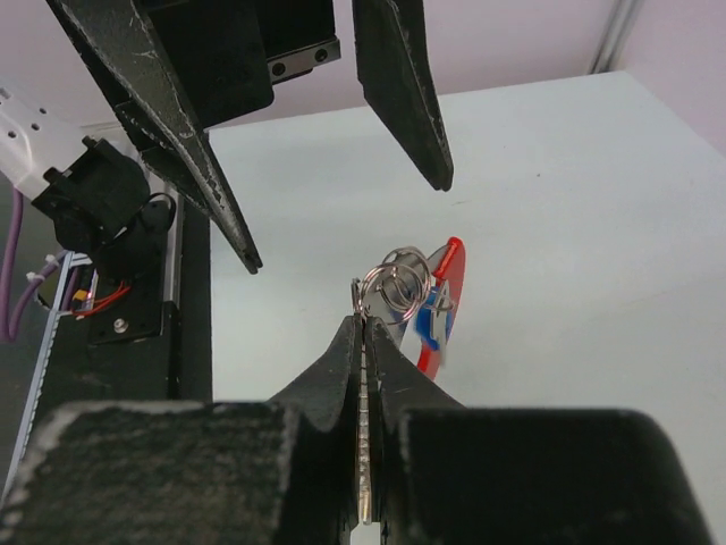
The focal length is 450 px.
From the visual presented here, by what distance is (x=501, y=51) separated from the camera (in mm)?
738

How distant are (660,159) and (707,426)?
38.1 centimetres

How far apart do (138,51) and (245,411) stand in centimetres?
13.4

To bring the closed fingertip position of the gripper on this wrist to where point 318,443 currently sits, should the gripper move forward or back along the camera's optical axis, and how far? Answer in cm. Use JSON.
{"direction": "back", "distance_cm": 10.6}

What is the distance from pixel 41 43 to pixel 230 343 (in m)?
0.50

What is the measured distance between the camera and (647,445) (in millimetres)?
32

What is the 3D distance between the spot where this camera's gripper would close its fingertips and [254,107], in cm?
11.5

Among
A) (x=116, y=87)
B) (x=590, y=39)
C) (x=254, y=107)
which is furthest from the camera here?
(x=590, y=39)

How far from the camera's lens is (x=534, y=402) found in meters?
0.41

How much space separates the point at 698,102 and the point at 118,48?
765mm

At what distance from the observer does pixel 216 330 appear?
17.96 inches

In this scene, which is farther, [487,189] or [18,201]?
[487,189]

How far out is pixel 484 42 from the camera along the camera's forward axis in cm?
71.9

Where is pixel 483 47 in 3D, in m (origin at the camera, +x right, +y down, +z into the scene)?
(0.191, -0.375, 0.725)

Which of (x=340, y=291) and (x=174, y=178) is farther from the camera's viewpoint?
(x=340, y=291)

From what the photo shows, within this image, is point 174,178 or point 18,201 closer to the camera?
point 174,178

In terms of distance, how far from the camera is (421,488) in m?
0.03

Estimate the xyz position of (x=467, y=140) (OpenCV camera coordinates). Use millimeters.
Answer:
(145, -196, 644)

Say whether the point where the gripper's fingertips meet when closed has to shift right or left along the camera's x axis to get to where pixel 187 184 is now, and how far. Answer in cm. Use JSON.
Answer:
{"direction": "left", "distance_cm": 6.8}

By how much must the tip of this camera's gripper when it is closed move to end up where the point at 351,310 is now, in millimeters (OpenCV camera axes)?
(-17, 21, 321)

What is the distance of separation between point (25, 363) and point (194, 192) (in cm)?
40.3

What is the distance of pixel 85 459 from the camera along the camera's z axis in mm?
32

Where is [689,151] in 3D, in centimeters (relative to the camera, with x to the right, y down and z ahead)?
(45.0, -17.3, 61.4)

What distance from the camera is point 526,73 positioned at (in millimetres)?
781

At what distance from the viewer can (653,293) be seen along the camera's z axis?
1.559 ft

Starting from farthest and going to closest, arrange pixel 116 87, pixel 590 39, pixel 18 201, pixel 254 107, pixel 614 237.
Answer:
pixel 590 39, pixel 614 237, pixel 18 201, pixel 254 107, pixel 116 87

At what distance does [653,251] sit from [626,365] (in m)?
0.16
